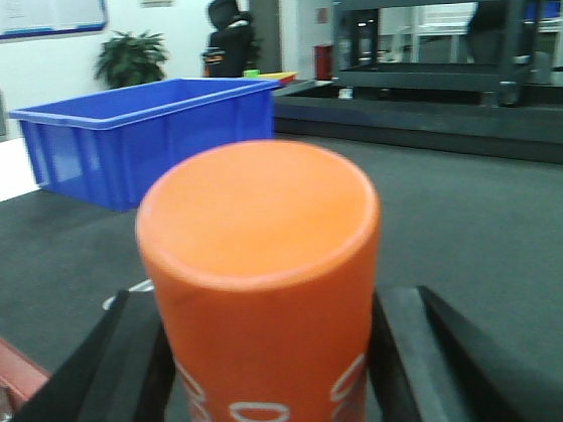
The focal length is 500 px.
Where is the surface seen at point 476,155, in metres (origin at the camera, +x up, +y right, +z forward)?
(0.114, 0.398, 1.029)

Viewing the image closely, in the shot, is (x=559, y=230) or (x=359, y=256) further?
(x=559, y=230)

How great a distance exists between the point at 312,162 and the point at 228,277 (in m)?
0.04

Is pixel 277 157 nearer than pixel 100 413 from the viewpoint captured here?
No

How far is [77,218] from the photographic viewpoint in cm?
90.6

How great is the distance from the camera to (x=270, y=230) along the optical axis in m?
0.09

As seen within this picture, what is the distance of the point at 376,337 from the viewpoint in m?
0.10

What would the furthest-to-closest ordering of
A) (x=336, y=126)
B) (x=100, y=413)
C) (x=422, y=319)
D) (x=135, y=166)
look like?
(x=336, y=126)
(x=135, y=166)
(x=422, y=319)
(x=100, y=413)

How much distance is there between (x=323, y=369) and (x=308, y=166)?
40mm

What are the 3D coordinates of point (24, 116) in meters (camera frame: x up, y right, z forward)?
(0.178, -0.483, 0.916)

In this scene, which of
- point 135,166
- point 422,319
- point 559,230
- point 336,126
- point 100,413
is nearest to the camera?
point 100,413

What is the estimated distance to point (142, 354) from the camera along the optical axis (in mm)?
91

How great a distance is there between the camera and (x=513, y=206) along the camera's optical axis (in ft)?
2.60

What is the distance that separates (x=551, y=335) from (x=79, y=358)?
52.5 centimetres

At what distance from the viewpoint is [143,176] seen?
92.0cm

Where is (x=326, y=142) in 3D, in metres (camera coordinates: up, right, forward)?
(0.164, 0.108, 1.180)

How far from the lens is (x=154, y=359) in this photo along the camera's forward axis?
3.64 inches

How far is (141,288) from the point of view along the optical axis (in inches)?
23.31

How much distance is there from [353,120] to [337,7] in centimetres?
82.2

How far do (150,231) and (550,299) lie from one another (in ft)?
1.90

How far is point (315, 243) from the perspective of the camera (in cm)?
8.4

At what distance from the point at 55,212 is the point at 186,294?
959mm

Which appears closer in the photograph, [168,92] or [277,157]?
[277,157]
